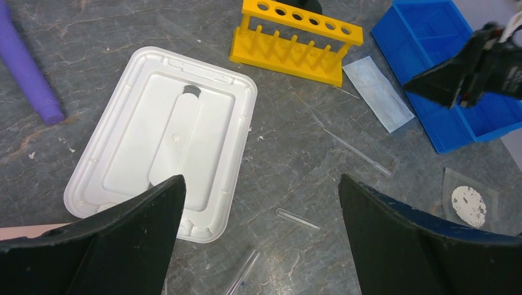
<question>To tow the white tray located at column 171, row 132 further from the centre of the photo, which side of it should the rope be tied to, right or left?</question>
<answer>left</answer>
<question>Poking the purple cylinder located at column 15, row 55 so it moves away from the image's vertical centre line: left or right side?</question>
<answer>right</answer>
<question>Would the left arm have the shorter reach to the purple cylinder located at column 15, row 55, if arms stood at the photo's left and right edges?</question>
<answer>yes</answer>
